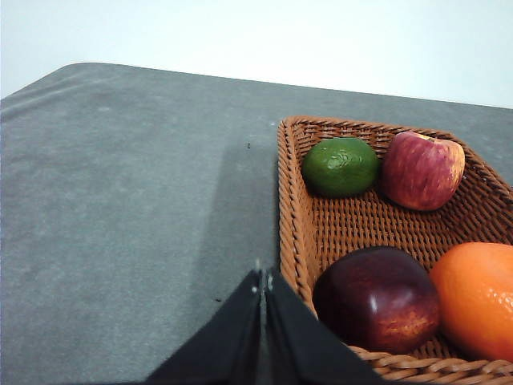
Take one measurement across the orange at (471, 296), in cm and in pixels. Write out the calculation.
Physical size ≈ 6.6 cm
Endpoints: (471, 243), (471, 352)
Size in pixels = 352 − 243 = 109 px
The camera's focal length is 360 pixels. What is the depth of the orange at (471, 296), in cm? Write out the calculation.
Depth = focal length × physical size ÷ size in pixels = 360 × 6.6 ÷ 109 = 21.8 cm
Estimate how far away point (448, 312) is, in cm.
21.3
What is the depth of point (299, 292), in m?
0.191
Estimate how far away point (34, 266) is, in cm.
26.7
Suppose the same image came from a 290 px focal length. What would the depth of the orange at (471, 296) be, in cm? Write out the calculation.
Depth = focal length × physical size ÷ size in pixels = 290 × 6.6 ÷ 109 = 17.6 cm
